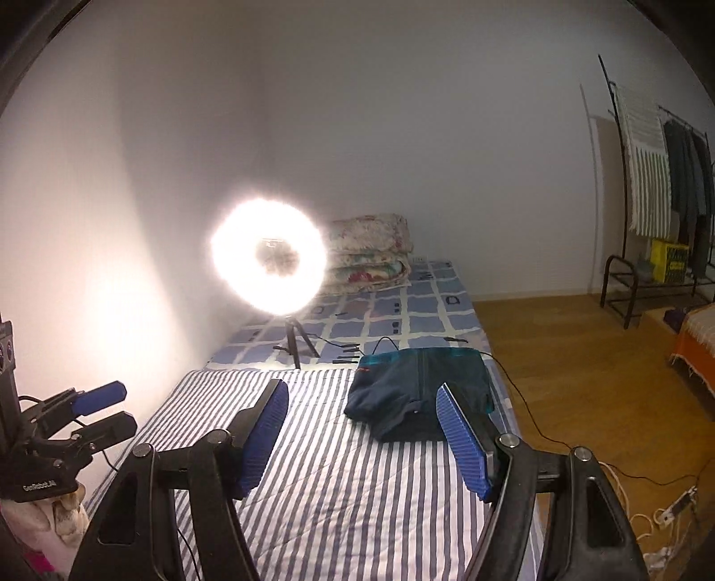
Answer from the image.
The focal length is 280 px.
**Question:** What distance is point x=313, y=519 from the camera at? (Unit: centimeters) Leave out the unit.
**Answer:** 36.6

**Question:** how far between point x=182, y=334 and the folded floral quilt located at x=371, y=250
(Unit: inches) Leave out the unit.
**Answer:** 34.9

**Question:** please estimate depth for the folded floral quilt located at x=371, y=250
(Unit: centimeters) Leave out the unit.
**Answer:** 123.9

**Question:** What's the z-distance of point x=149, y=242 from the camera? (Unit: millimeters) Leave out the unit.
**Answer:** 752

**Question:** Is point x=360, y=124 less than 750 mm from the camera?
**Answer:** no

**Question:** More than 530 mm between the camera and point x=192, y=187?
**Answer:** yes

